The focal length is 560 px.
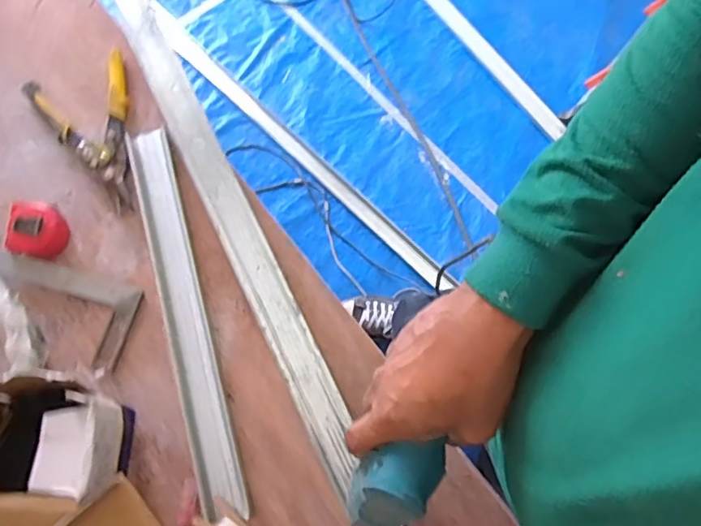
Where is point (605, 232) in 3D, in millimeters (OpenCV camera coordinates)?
(146, -17, 321)

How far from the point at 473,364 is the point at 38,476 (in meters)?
0.434

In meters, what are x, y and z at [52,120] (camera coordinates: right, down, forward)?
(-0.383, -0.183, 0.724)

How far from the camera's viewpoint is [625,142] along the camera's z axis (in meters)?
0.312

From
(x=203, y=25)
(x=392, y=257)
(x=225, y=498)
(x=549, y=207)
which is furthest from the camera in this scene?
(x=203, y=25)

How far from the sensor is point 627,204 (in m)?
0.317

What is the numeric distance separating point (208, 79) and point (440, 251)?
78.6 centimetres

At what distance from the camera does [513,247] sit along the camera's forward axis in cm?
33.8

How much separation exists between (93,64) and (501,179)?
99.0 centimetres

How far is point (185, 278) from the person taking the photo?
674 mm

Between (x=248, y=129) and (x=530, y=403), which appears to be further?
(x=248, y=129)

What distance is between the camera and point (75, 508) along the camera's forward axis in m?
0.522

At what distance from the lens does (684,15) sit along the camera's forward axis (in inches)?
11.66

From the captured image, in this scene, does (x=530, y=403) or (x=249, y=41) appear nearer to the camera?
(x=530, y=403)

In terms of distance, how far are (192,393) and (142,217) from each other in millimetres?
223

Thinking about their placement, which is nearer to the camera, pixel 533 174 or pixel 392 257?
pixel 533 174

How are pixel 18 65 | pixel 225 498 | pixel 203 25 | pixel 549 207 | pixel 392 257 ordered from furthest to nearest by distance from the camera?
pixel 203 25
pixel 392 257
pixel 18 65
pixel 225 498
pixel 549 207

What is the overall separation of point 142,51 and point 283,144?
72.7 cm

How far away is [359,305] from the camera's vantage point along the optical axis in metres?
1.329

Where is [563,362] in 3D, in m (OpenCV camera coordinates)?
(0.123, 0.057, 0.324)

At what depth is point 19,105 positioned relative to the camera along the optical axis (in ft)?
2.455

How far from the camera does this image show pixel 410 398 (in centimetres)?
37.1

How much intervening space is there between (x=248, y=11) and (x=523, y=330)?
4.981 ft
